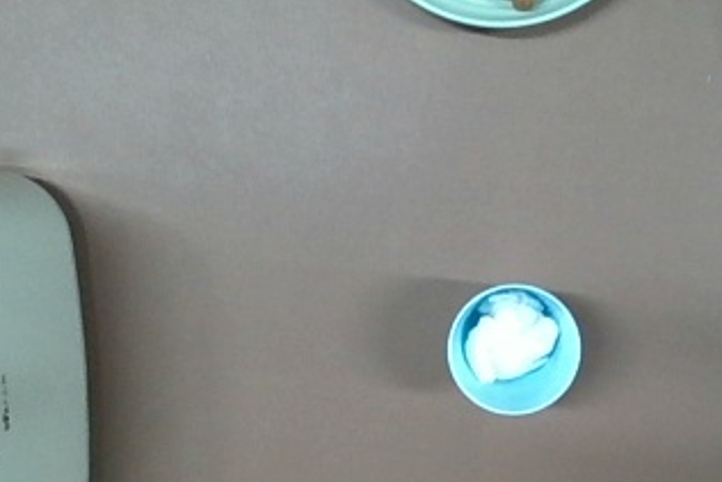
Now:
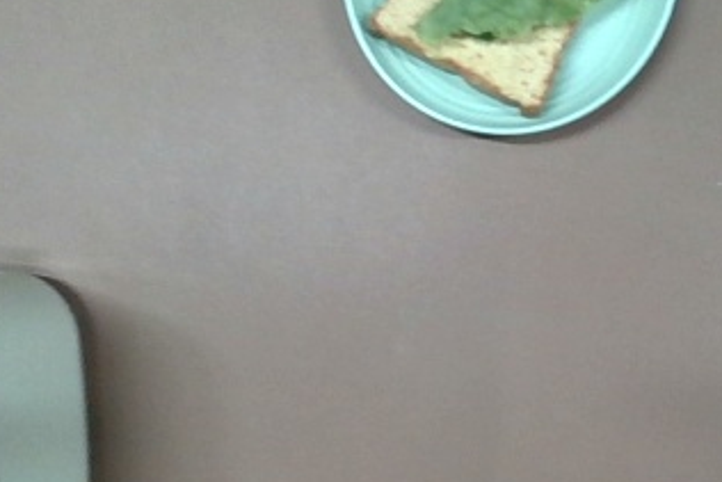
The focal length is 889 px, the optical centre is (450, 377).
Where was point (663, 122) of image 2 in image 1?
[654, 15]
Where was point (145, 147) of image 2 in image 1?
[131, 41]
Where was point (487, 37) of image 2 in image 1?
out of view
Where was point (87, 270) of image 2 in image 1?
[75, 170]
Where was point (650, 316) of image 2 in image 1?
[639, 210]
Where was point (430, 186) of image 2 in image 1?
[423, 81]
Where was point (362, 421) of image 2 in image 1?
[358, 318]
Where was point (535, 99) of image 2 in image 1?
out of view
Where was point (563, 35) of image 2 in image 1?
out of view
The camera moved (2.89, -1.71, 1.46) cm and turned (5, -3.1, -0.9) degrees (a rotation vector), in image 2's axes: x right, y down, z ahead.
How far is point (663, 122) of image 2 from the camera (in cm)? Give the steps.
Same point in image 1: (654, 15)
Lens distortion: small
Without the rotation = (654, 15) rotated by (-5, 3.1, 0.9) degrees = (703, 102)
Shift in x = 703 - 663 = 40 px
Pixels from centre = 703 - 450 = 253 px
Depth = (focal length * move right - pixels from centre * move ahead) / shift = (889 * 2.89 - 253 * 1.46) / 40 = (2569.21 - 369.38) / 40 = 2199.83 / 40 = 55.0 cm
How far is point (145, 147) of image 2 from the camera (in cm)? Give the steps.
Same point in image 1: (131, 41)
Lens distortion: small
Without the rotation = (131, 41) rotated by (-5, 3.1, 0.9) degrees = (197, 128)
Shift in x = 197 - 145 = 52 px
Pixels from centre = 197 - 450 = -253 px
Depth = (focal length * move right - pixels from centre * move ahead) / shift = (889 * 2.89 - (-253) * 1.46) / 52 = (2569.21 - (-369.38)) / 52 = 2938.59 / 52 = 56.5 cm
